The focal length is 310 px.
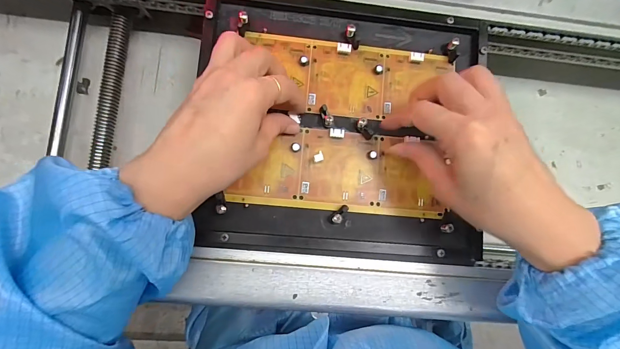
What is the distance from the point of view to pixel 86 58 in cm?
37.5

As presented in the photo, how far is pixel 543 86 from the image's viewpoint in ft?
1.39

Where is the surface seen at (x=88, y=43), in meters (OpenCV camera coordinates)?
(-0.264, -0.157, 0.374)

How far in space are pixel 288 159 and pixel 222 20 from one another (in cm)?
14.3

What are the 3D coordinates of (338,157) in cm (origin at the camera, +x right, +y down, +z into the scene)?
(2.7, -1.6, 29.0)

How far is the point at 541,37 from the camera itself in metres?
0.32

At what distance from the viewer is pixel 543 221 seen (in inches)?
7.78

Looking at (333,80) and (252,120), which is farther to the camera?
(333,80)

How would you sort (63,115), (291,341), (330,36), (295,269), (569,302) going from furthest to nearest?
(63,115)
(330,36)
(295,269)
(291,341)
(569,302)

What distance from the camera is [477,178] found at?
0.20m

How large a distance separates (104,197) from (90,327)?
3.68 inches

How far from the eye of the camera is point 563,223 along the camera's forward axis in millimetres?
197

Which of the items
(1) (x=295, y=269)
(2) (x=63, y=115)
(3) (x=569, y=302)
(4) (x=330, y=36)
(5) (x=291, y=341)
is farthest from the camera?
(2) (x=63, y=115)

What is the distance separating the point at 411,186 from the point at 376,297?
10.5 centimetres

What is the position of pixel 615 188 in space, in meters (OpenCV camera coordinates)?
(0.410, 0.019, 0.419)

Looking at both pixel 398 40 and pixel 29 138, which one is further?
pixel 29 138

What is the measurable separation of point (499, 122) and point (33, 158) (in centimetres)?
47.3

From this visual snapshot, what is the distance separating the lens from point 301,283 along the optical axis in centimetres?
27.1

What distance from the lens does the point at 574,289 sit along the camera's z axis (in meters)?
0.18

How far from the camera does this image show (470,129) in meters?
0.20

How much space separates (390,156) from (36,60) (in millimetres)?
431

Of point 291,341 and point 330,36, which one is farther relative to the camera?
point 330,36

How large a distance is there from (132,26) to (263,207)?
289mm
